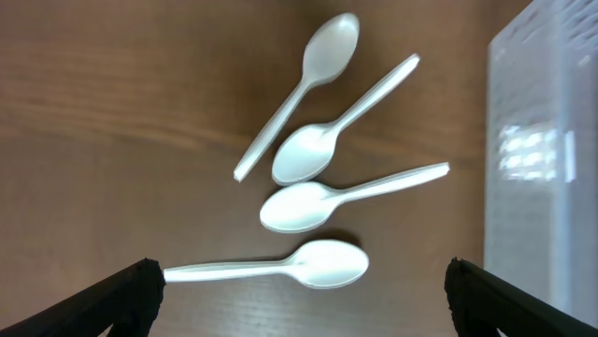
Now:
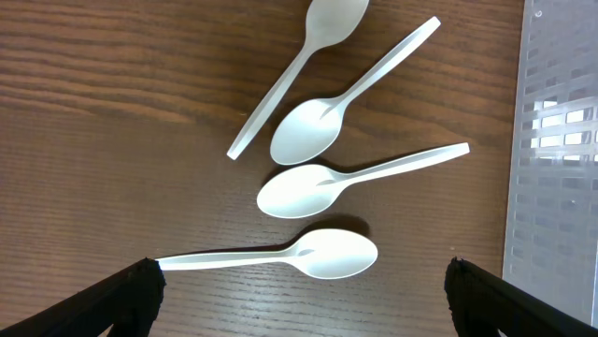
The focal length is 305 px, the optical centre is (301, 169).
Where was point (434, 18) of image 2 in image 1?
[414, 54]
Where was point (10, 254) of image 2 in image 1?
[35, 265]
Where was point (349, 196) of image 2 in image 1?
[342, 211]
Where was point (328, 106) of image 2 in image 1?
[323, 130]
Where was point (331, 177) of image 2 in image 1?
[326, 193]
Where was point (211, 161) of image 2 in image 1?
[219, 180]
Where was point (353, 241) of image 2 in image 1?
[346, 252]
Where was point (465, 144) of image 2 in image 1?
[445, 163]
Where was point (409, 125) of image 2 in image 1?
[394, 148]
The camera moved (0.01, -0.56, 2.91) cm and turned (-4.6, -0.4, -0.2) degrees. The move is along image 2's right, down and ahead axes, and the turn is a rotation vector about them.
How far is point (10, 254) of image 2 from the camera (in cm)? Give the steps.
Match in image 1: (35, 265)
Lens distortion: small
With the camera's turn undone = (35, 265) rotated by (4.6, 0.4, 0.2) degrees = (44, 237)
Shift in x = 44 - 10 = 34 px
Pixels from centre = 44 - 301 = -257 px
Depth = (focal length * move right - pixels from centre * move ahead) / shift = (305 * 0.01 - (-257) * 2.91) / 34 = (3.05 - (-747.87)) / 34 = 750.92 / 34 = 22.1 cm
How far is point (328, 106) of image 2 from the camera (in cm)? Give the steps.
Match in image 1: (323, 130)
Lens distortion: small
With the camera's turn undone = (323, 130) rotated by (4.6, 0.4, 0.2) degrees = (326, 105)
Shift in x = 326 - 328 = -2 px, too small to triangulate
Estimated depth: about 22.7 cm
